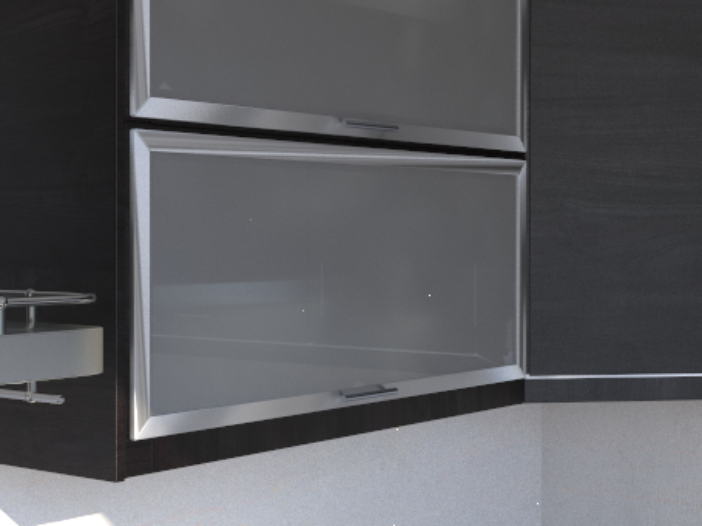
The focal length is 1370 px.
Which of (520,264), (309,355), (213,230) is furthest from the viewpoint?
(520,264)

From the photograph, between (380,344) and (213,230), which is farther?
(380,344)

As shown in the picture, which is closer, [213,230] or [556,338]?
[213,230]

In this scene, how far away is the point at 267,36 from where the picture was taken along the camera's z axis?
1.84m

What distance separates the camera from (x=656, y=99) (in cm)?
238

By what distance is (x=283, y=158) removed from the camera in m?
1.86

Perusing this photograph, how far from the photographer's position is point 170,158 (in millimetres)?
1705

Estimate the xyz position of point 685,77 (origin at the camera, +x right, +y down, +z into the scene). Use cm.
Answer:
(59, -33, 239)

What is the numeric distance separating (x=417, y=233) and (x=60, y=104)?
2.09 feet

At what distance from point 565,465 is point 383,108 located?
131cm

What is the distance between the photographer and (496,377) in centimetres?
229

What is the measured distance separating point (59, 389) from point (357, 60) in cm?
65

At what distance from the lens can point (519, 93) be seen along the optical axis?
233 centimetres

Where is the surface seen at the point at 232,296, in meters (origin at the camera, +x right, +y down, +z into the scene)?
(-0.15, 0.04, 1.79)

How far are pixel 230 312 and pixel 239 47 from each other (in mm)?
349

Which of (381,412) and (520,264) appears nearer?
(381,412)

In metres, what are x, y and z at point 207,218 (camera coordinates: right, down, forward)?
(-0.18, -0.06, 1.76)

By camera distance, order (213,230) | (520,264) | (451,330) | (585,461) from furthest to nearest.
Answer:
(585,461)
(520,264)
(451,330)
(213,230)

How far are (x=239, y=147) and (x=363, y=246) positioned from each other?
30 cm

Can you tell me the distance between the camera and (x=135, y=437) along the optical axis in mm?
1662

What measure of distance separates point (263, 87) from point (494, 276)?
0.63m

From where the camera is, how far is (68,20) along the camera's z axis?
169 centimetres

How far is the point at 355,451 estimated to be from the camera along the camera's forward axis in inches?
101
